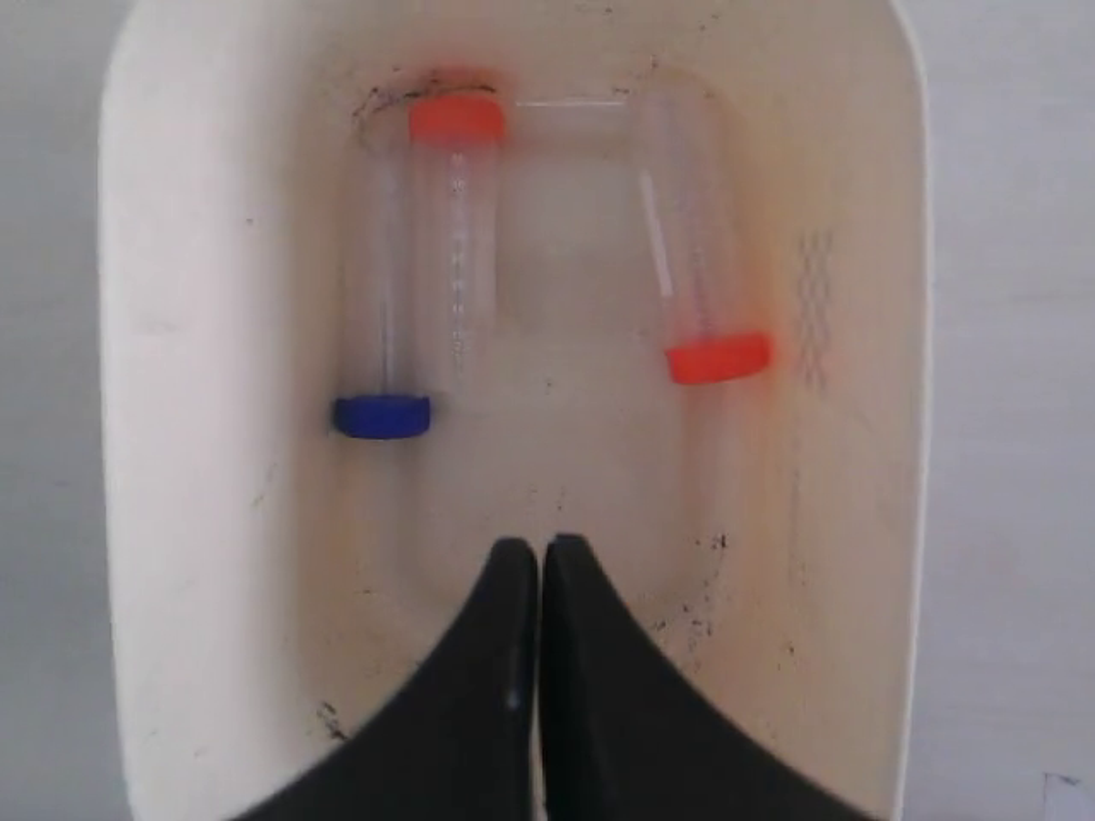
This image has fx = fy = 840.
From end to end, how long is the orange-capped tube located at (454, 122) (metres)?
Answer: My estimate is 0.111 m.
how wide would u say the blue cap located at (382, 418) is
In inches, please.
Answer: Something like 0.7 in.
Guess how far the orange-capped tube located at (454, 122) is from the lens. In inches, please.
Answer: That's 12.1 in.
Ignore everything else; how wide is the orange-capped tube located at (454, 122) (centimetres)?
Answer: Maybe 3.2 cm.
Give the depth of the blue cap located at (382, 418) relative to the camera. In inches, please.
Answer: The depth is 12.2 in.
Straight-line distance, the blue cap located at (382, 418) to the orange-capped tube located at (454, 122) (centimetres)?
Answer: About 11.1 cm apart.
